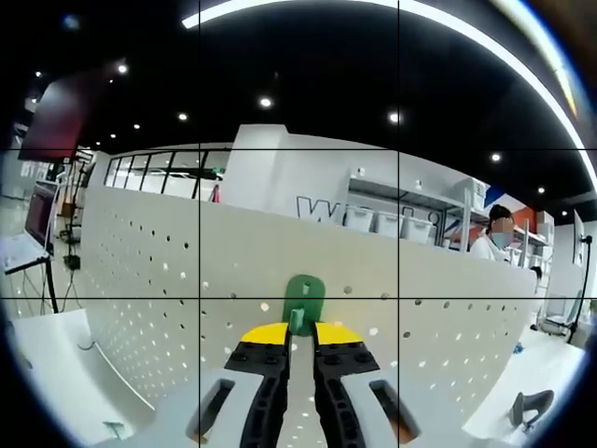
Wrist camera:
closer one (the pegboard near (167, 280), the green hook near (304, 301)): green hook
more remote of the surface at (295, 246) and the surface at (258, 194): surface at (258, 194)
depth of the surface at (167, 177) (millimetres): 3635
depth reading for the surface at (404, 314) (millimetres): 113
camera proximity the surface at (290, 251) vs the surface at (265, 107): surface at (290, 251)
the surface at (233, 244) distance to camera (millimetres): 136
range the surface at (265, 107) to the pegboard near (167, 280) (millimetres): 3134
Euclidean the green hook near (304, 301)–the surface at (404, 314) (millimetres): 70
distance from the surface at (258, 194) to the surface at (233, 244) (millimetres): 2409
